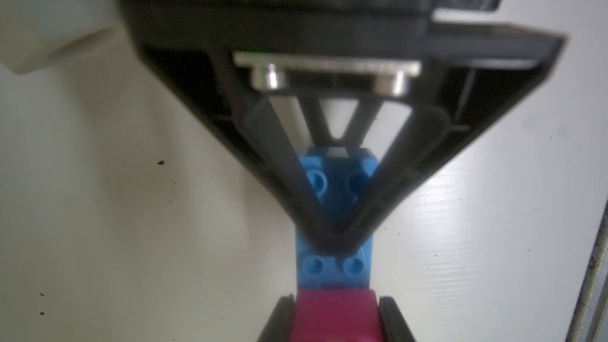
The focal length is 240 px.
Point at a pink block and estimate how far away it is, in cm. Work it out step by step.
Position in the image: (336, 338)
Opposite edges: (290, 339), (382, 339)
Apparent size = 382 − 290 = 92 px
Actual size ≈ 2.9 cm
Distance from the camera = focal length × actual size ÷ apparent size = 240 × 2.9 ÷ 92 = 7.6 cm
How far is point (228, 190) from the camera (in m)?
0.163
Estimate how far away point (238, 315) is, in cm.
19.5
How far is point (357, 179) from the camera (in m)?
0.083
